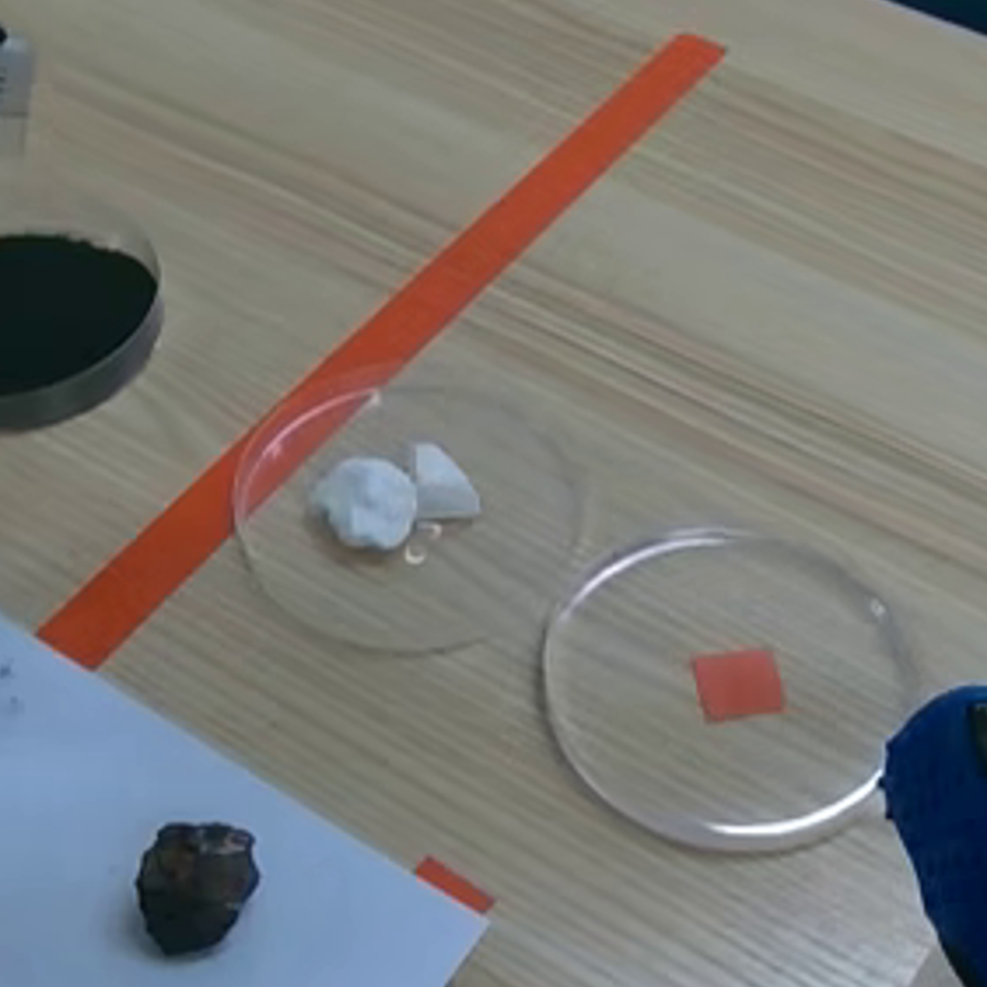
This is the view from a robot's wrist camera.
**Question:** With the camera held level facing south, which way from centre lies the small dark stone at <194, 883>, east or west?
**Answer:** east

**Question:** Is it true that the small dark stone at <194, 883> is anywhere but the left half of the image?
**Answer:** no

